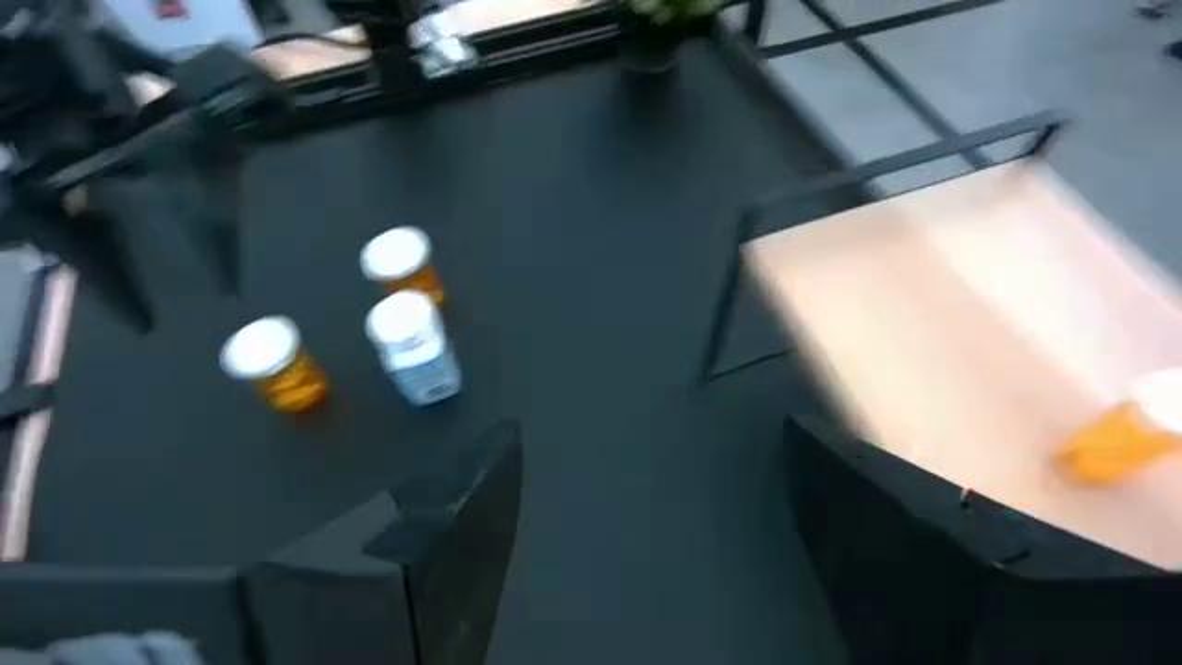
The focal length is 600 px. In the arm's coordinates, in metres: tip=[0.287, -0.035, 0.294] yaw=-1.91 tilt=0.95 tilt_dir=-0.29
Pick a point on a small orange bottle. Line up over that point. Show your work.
Small orange bottle: pixel (1134, 433)
Where the gripper would land: (643, 646)
Offset right in the picture ≈ 0.202 m
Offset up in the picture ≈ 0.056 m
Picture right, in the arm's axes = (cos(yaw), sin(yaw)) = (cos(-1.91), sin(-1.91)) = (-0.333, -0.943)
Picture up, in the arm's axes = (-sin(yaw), cos(yaw)) = (0.943, -0.333)
Move = offset right * picture right + offset up * picture up = 0.202 * (-0.333, -0.943) + 0.056 * (0.943, -0.333) = (-0.014, -0.209) m
Goal = tip + move = (0.287, -0.035) + (-0.014, -0.209) = (0.273, -0.244) m
Distance to move = sqrt((-0.014)^2 + (-0.209)^2) = 0.209 m
Lined up to begin with (within 0.02 m)? 0.209 >= 0.02, so no
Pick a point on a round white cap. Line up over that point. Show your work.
Round white cap: pixel (403, 326)
Where the gripper would land: (643, 646)
Offset right in the picture ≈ -0.155 m
Offset up in the picture ≈ 0.184 m
Picture right, in the arm's axes = (cos(yaw), sin(yaw)) = (cos(-1.91), sin(-1.91)) = (-0.333, -0.943)
Picture up, in the arm's axes = (-sin(yaw), cos(yaw)) = (0.943, -0.333)
Move = offset right * picture right + offset up * picture up = -0.155 * (-0.333, -0.943) + 0.184 * (0.943, -0.333) = (0.225, 0.085) m
Goal = tip + move = (0.287, -0.035) + (0.225, 0.085) = (0.512, 0.050) m
Distance to move = sqrt(0.225^2 + 0.085^2) = 0.241 m
Lined up to begin with (within 0.02 m)? 0.241 >= 0.02, so no
